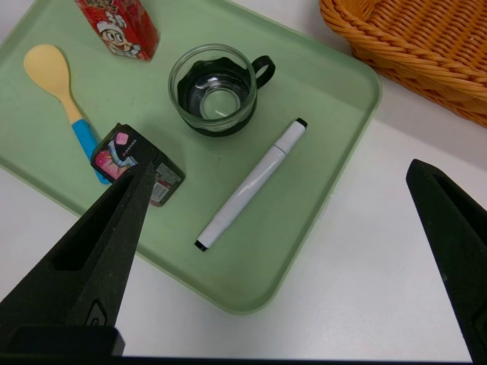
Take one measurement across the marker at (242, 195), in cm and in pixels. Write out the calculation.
Actual size ≈ 15.2 cm
Endpoints: (199, 248), (304, 121)
Size in pixels = √((304 - 199)² + (248 - 121)²) = 165 px
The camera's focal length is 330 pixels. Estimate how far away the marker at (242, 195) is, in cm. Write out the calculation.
Distance from the camera = focal length × actual size / size in pixels = 330 × 15.2 / 165 = 30.4 cm
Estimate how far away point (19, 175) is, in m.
0.330
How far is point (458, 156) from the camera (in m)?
0.314
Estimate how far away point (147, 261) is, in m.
0.298
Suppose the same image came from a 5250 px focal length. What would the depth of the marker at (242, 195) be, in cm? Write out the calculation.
Distance from the camera = focal length × actual size / size in pixels = 5250 × 15.2 / 165 = 483.6 cm
